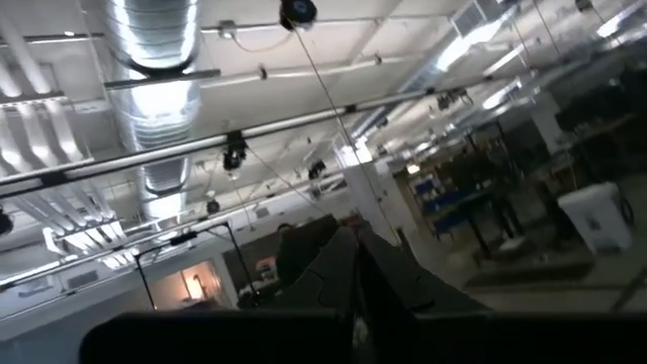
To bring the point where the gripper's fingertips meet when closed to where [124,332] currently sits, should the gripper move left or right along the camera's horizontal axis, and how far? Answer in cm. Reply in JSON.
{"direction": "left", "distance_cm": 3.2}

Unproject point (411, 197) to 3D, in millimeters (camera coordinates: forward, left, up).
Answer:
(5246, -1372, -202)

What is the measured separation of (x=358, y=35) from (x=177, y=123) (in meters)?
2.140

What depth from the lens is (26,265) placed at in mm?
4045

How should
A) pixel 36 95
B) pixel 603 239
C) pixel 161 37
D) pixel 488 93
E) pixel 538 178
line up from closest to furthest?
pixel 161 37, pixel 36 95, pixel 603 239, pixel 538 178, pixel 488 93

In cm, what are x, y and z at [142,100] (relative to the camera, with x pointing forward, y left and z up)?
(234.9, 133.0, 61.0)

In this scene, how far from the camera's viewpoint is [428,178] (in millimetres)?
5211

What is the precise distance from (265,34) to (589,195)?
361.8cm

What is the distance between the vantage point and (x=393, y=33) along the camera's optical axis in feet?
12.441

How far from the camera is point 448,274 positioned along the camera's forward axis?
479.4 centimetres

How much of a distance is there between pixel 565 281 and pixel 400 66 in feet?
10.531

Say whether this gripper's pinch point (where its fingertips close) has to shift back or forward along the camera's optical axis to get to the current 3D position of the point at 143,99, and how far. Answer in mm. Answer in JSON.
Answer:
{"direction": "forward", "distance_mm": 2231}

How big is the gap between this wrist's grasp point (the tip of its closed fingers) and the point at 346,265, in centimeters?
3.3

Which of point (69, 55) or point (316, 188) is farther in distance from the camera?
point (316, 188)

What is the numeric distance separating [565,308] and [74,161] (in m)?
4.148

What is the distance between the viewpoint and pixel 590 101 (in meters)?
4.469

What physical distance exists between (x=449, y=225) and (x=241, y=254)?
3.110 m

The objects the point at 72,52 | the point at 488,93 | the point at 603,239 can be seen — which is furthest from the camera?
the point at 488,93

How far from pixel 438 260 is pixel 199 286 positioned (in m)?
3.513

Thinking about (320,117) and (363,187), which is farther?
(363,187)

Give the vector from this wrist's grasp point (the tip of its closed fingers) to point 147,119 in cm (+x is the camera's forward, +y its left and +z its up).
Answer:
(248.7, 143.8, 53.9)

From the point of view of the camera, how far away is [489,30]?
3.659 metres

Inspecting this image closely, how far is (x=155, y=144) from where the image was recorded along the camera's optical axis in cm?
297.2

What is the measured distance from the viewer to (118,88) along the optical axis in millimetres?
2148

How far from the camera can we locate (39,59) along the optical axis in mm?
2294

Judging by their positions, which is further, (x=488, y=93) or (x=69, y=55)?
(x=488, y=93)

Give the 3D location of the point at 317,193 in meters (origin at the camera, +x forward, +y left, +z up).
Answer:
(5.390, 0.135, -0.141)
